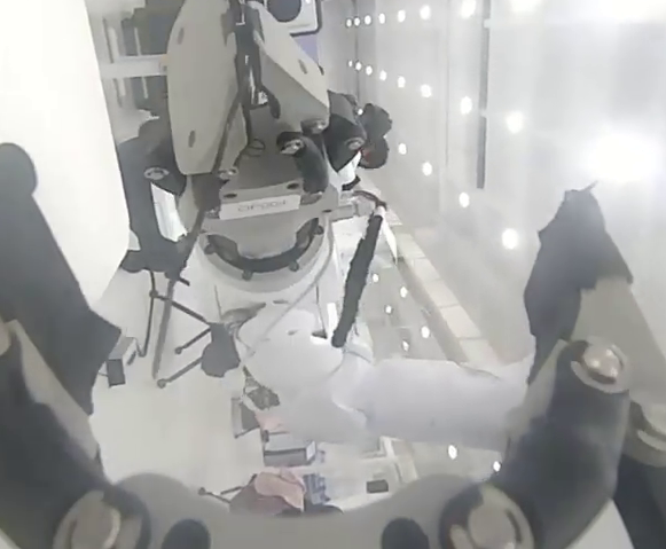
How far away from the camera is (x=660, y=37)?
3.747 metres

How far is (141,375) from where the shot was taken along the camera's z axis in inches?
115.25

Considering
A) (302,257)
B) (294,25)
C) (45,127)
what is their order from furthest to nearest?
(45,127), (302,257), (294,25)

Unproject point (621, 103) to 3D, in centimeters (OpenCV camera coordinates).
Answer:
(239.6, -145.4, 417.5)

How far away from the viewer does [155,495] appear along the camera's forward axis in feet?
0.227

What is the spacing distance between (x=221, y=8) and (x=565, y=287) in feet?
0.373

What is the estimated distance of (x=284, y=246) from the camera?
0.261 meters

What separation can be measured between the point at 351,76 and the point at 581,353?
686.9 centimetres

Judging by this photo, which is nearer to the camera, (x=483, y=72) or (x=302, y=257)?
(x=302, y=257)

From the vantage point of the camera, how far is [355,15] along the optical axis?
6.098m

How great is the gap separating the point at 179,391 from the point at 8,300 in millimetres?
3851

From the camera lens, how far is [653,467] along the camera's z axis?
8.5 cm

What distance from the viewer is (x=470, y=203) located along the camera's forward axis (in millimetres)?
6231

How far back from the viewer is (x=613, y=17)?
13.254 ft

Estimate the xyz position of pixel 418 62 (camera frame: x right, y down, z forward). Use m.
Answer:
(1.115, -2.792, 6.294)

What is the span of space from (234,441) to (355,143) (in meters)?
5.335

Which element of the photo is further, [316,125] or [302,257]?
[302,257]

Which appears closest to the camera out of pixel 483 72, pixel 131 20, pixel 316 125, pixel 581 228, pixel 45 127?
pixel 581 228

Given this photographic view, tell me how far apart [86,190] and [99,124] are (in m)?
0.108

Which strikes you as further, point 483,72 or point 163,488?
point 483,72

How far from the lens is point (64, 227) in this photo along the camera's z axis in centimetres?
53.4

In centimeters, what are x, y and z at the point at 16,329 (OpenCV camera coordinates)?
(-5.2, 0.8, 8.4)

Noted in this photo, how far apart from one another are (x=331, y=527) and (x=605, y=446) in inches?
1.60
